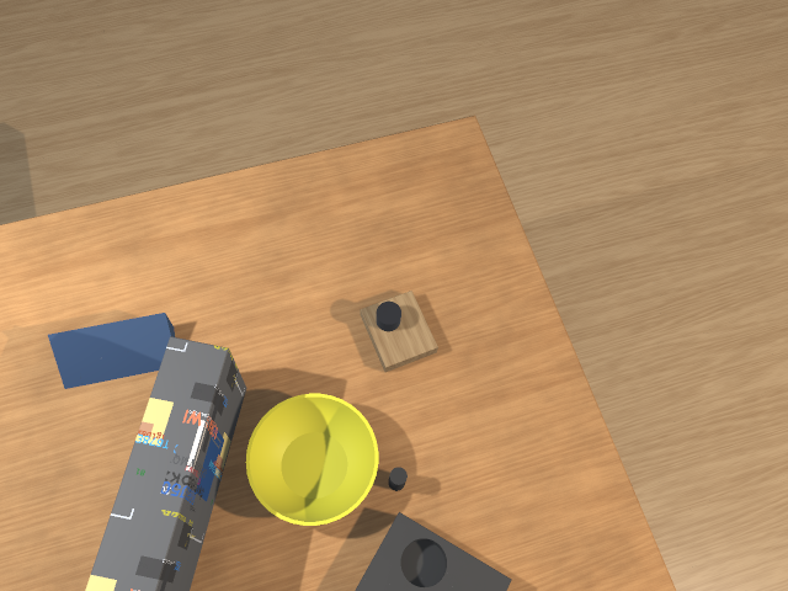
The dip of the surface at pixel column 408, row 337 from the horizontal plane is 0°.
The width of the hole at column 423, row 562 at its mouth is 1.5 in.
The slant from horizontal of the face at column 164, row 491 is 0°.
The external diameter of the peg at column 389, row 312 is 0.9 in.
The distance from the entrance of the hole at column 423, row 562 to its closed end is 0.6 in.
